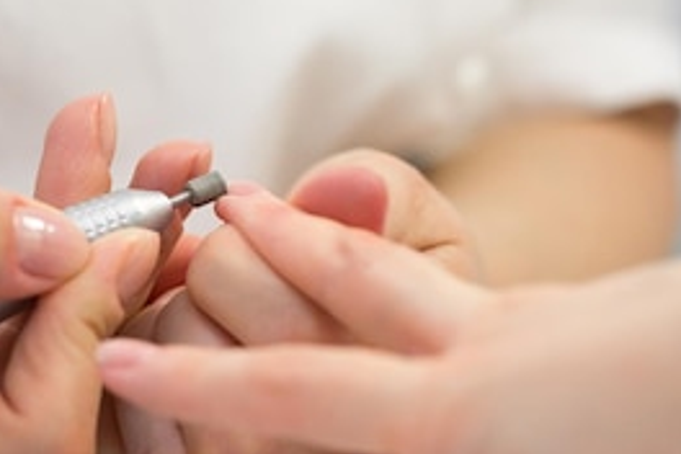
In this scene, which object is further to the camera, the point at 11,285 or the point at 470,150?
the point at 470,150

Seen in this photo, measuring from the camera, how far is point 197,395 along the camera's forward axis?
37 centimetres

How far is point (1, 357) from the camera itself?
43cm

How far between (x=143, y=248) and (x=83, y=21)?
208 mm

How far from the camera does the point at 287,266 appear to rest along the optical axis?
43 cm

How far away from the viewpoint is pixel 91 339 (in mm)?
405

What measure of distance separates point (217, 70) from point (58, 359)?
0.27m

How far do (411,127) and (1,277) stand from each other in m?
0.39

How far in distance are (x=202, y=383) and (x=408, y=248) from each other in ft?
0.34

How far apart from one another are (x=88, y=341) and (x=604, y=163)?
17.4 inches

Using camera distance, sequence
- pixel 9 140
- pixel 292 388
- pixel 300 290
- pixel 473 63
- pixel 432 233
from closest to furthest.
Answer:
pixel 292 388 < pixel 300 290 < pixel 432 233 < pixel 9 140 < pixel 473 63

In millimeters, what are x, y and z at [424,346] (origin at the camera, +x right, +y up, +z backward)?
(19, -28, -387)

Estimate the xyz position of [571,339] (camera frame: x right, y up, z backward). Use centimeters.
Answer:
(5, -2, -34)

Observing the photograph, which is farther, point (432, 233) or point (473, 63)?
point (473, 63)

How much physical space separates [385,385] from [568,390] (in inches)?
1.7

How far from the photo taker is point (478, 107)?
809 mm

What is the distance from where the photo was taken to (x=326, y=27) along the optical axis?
26.1 inches

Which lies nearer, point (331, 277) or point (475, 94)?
point (331, 277)

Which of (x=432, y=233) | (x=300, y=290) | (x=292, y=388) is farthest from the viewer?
(x=432, y=233)

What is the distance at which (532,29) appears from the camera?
0.85 metres

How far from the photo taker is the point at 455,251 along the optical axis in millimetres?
505

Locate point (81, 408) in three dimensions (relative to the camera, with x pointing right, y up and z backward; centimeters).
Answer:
(-6, -4, -39)

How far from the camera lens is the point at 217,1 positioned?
0.64 meters
